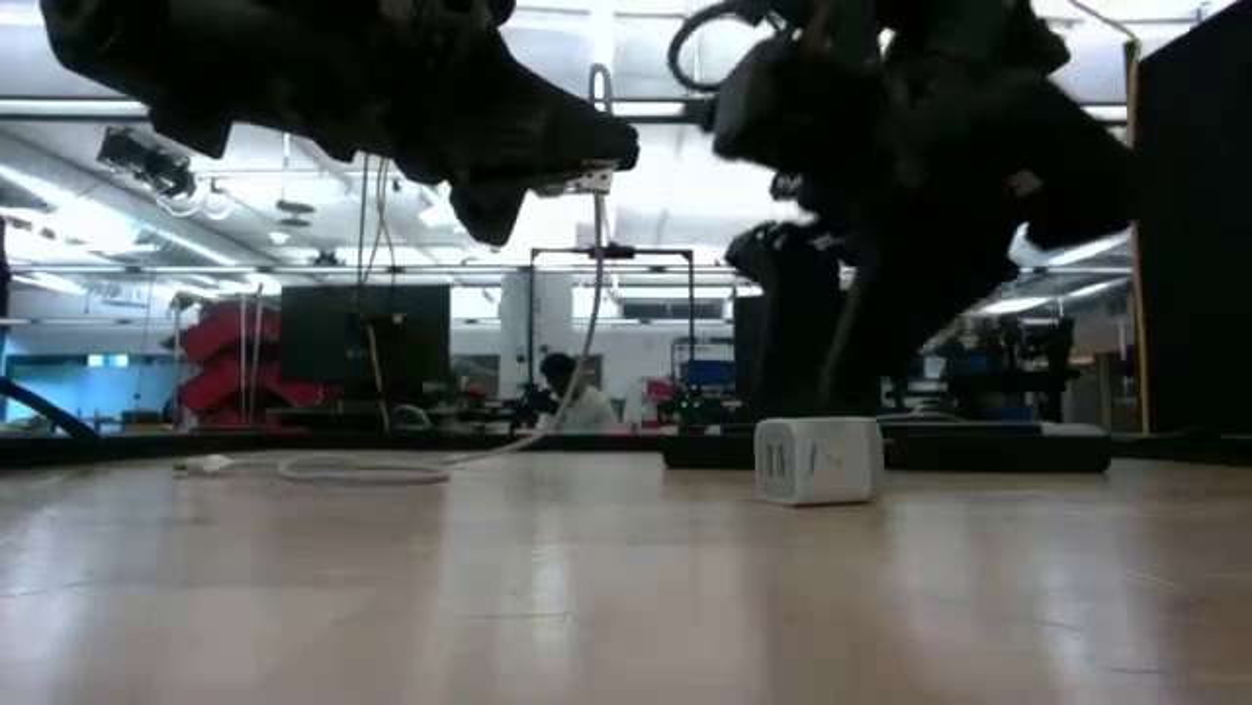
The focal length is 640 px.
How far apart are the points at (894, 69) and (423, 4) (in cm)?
19.6
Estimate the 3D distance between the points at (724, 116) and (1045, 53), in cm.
15.9
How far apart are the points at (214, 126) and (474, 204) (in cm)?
12.5
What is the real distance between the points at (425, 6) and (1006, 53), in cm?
24.4
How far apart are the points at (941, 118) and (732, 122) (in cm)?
8.0
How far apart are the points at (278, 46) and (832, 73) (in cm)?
22.1
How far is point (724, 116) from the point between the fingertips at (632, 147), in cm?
4.0
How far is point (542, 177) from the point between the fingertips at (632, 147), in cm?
4.2
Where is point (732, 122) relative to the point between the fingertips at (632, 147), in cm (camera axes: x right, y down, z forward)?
4.0, -0.5, -1.7
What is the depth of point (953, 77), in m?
0.261
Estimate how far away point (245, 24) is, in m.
0.267
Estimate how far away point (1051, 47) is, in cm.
29.0
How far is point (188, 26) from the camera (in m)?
0.270
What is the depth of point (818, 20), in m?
0.228
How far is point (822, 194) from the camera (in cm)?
28.4
